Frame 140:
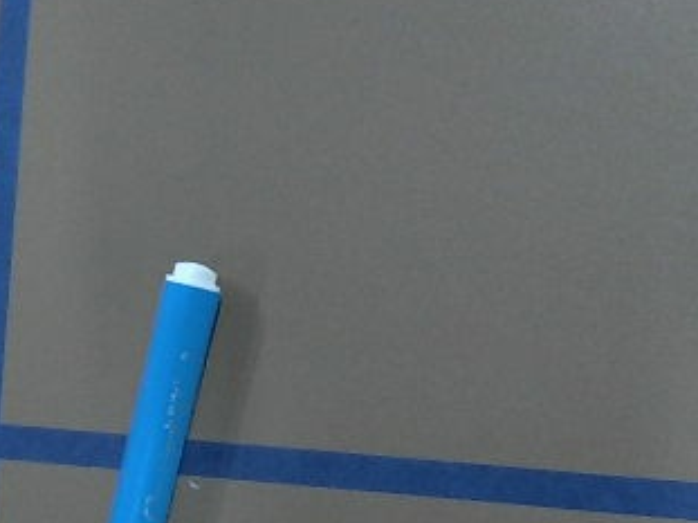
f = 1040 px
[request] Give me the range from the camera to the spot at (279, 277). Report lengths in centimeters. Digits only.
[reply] 29.3
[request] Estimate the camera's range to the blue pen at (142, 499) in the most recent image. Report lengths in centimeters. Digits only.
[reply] 28.1
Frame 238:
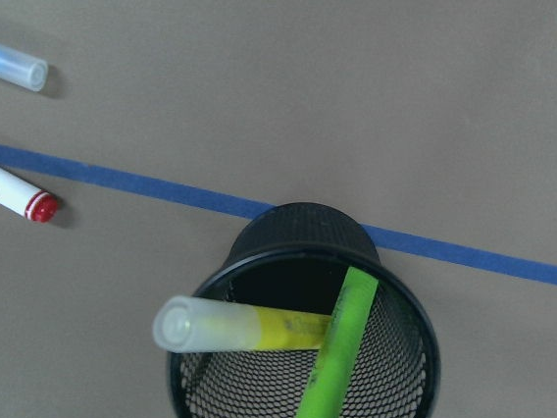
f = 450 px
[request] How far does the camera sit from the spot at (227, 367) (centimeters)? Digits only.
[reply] 19.5
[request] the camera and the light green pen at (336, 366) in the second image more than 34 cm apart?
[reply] no
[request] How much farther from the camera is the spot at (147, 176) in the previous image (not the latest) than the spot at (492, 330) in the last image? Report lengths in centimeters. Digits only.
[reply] 6.9
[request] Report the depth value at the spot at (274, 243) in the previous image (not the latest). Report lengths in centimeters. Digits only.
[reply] 29.5
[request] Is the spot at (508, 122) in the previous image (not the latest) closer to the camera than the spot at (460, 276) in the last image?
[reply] no
